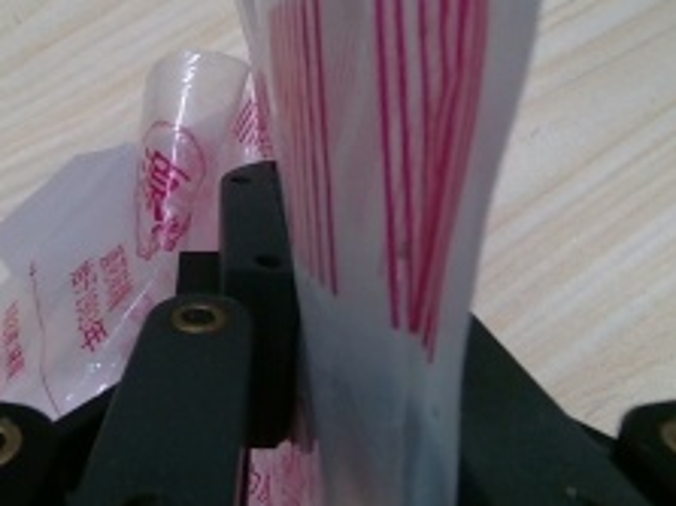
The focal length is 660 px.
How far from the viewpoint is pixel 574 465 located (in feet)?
0.20

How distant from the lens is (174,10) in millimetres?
197

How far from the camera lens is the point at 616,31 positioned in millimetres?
199

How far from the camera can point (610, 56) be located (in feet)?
0.64

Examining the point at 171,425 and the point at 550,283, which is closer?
the point at 171,425

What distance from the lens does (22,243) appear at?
161 mm

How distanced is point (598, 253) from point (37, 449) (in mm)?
144

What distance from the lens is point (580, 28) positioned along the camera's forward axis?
7.83 inches

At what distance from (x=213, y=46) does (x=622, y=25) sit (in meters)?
0.12

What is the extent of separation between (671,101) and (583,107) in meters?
0.02

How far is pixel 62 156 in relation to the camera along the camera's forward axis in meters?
0.17

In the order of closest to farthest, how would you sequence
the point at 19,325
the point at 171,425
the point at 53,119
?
the point at 171,425 → the point at 19,325 → the point at 53,119

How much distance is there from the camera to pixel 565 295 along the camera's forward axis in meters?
0.16

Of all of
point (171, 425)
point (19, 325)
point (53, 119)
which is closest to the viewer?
point (171, 425)

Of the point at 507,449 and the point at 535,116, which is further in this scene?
the point at 535,116

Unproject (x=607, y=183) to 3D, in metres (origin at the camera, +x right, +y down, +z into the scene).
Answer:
(0.067, -0.018, 0.177)

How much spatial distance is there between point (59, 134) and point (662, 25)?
0.573 ft

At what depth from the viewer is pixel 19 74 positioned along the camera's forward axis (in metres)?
0.18

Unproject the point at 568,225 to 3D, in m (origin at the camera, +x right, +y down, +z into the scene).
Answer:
(0.055, -0.007, 0.172)

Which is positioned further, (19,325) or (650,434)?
(19,325)

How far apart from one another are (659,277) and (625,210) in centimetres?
1.8

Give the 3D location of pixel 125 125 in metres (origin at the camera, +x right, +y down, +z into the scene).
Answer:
(-0.060, -0.036, 0.178)
